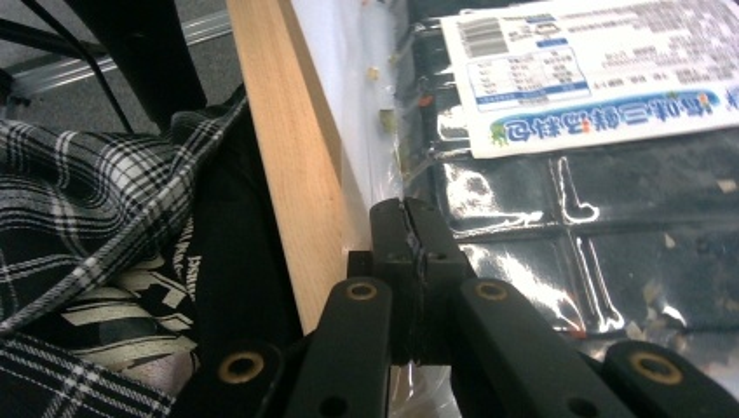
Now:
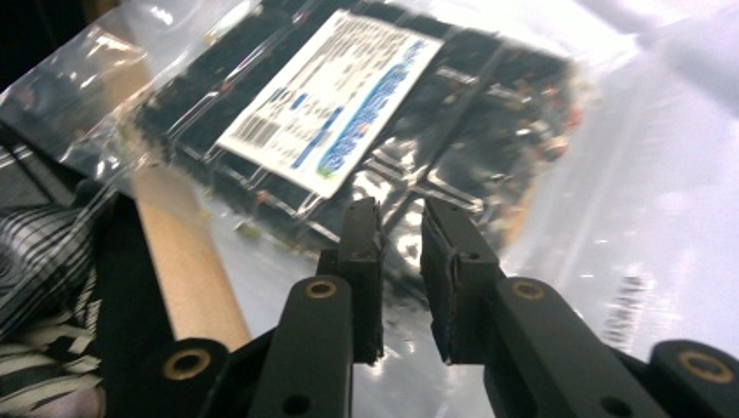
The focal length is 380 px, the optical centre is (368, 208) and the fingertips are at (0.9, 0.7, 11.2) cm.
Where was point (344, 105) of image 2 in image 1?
[592, 85]
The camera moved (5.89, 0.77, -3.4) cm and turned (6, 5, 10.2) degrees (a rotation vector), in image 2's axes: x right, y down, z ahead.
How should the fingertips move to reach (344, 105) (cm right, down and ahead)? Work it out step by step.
Same point in image 1: (592, 85)
Lens distortion: small
Corrected for the turn = (592, 85) rotated by (-6, -5, -10.2) degrees = (524, 100)
Parallax in x = 524 - 344 = 180 px
Pixels from centre = 524 - 368 = 156 px
Depth = (focal length * move right - pixels from centre * move ahead) / parallax = (380 * 5.89 - 156 * (-3.4)) / 180 = (2238.2 - (-530.4)) / 180 = 2768.6 / 180 = 15.4 cm
Right of the camera = (x - centre x) * depth / focal length = (344 - 368) * 15.4 / 380 = -1.0 cm
Down from the camera = (y - centre y) * depth / focal length = (105 - 208) * 15.4 / 380 = -4.2 cm
Offset = (right, down, depth) - fingertips = (-1.0, -4.2, 15.4) - (0.9, 0.7, 11.2) = (-1.9, -4.9, 4.2) cm
If I closed now, would that point be between the fingertips? no
